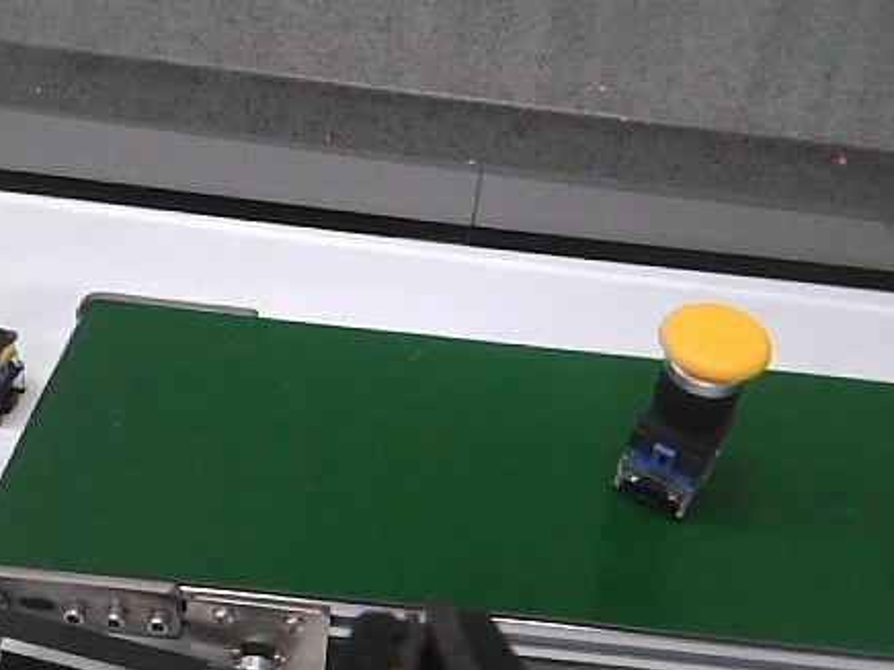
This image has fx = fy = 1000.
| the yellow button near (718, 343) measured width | 36 mm |
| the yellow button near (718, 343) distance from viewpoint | 339 mm |
